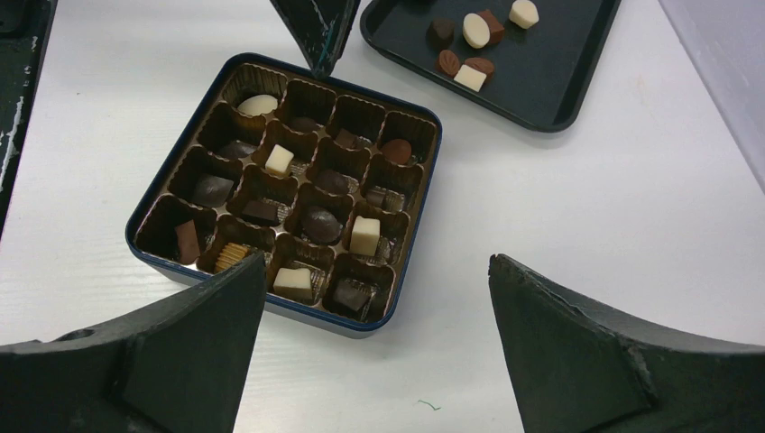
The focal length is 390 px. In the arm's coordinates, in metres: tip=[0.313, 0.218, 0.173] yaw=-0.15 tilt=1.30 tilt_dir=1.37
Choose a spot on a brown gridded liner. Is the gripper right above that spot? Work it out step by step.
Brown gridded liner: at (378, 121)
Going straight down, the gripper lands at: (348, 318)
Gap right in the picture ≈ 0.020 m
Gap up in the picture ≈ 0.163 m
Picture right, in the arm's axes = (cos(yaw), sin(yaw)) = (cos(-0.15), sin(-0.15)) = (0.989, -0.149)
Picture up, in the arm's axes = (-sin(yaw), cos(yaw)) = (0.149, 0.989)
Move = gap right · picture right + gap up · picture up = 0.020 · (0.989, -0.149) + 0.163 · (0.149, 0.989) = (0.044, 0.158) m
Target = tip + move = (0.313, 0.218) + (0.044, 0.158) = (0.357, 0.376) m
Distance to move = √(0.044² + 0.158²) = 0.164 m
Lined up (within 0.02 m)? 0.164 ≥ 0.02, so no
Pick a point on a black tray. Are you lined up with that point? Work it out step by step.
Black tray: at (546, 56)
Going straight down, the gripper lands at: (348, 318)
Gap right in the picture ≈ 0.215 m
Gap up in the picture ≈ 0.295 m
Picture right, in the arm's axes = (cos(yaw), sin(yaw)) = (cos(-0.15), sin(-0.15)) = (0.989, -0.149)
Picture up, in the arm's axes = (-sin(yaw), cos(yaw)) = (0.149, 0.989)
Move = gap right · picture right + gap up · picture up = 0.215 · (0.989, -0.149) + 0.295 · (0.149, 0.989) = (0.257, 0.260) m
Target = tip + move = (0.313, 0.218) + (0.257, 0.260) = (0.570, 0.478) m
Distance to move = √(0.257² + 0.260²) = 0.366 m
Lined up (within 0.02 m)? 0.366 ≥ 0.02, so no
